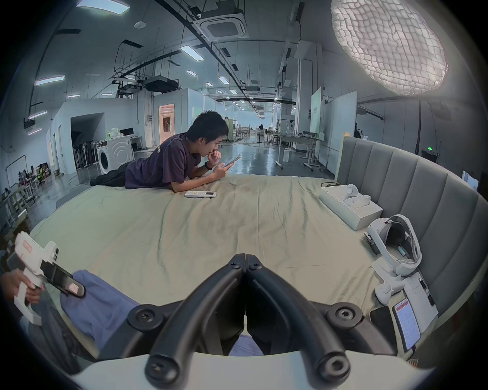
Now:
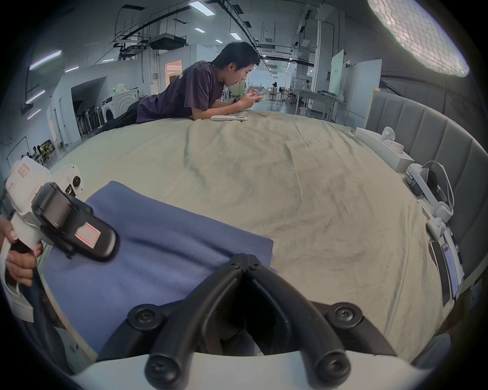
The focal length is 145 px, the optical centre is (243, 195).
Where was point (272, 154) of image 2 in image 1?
[221, 248]
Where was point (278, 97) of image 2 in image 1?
[265, 138]
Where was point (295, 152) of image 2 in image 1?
[242, 242]
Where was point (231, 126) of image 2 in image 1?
[199, 208]
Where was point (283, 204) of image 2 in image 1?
hidden
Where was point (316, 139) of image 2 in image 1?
[272, 216]
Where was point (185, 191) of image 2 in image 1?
[157, 284]
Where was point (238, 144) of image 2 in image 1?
[197, 237]
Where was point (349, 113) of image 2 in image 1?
[330, 150]
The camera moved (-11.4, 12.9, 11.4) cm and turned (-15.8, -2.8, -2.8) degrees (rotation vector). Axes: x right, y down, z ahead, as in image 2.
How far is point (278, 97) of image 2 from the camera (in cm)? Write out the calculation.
Match in image 1: (265, 138)
Lens distortion: too large to triangulate
Depth ≈ 538.7 cm
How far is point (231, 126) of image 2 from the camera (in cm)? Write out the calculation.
Match in image 1: (199, 208)
Lens distortion: too large to triangulate
Depth ≈ 47.3 cm
